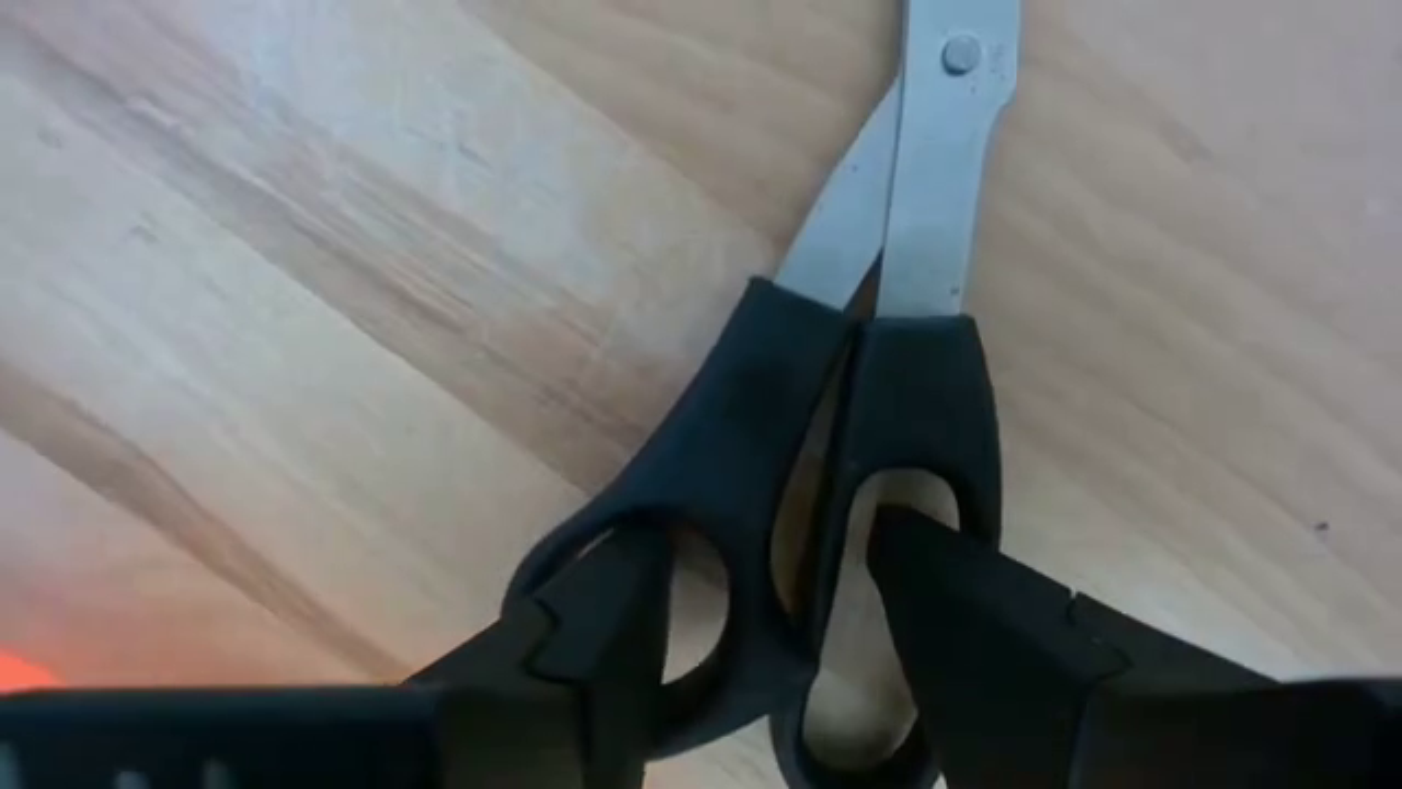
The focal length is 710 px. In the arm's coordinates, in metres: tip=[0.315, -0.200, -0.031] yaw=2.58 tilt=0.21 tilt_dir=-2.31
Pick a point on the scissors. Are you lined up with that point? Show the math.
Scissors: pixel (879, 375)
Spot straight below the gripper: (772, 525)
Error right in the image ≈ 0.010 m
Error up in the image ≈ 0.025 m
Image right, in the arm's axes = (cos(yaw), sin(yaw)) = (cos(2.58), sin(2.58)) = (-0.846, 0.533)
Image up, in the arm's axes = (-sin(yaw), cos(yaw)) = (-0.533, -0.846)
Move = error right * image right + error up * image up = 0.010 * (-0.846, 0.533) + 0.025 * (-0.533, -0.846) = (-0.022, -0.016) m
Goal = tip + move = (0.315, -0.200) + (-0.022, -0.016) = (0.293, -0.216) m
Length of the move = sqrt((-0.022)^2 + (-0.016)^2) = 0.027 m
Lined up (within 0.02 m)? 0.027 >= 0.02, so no
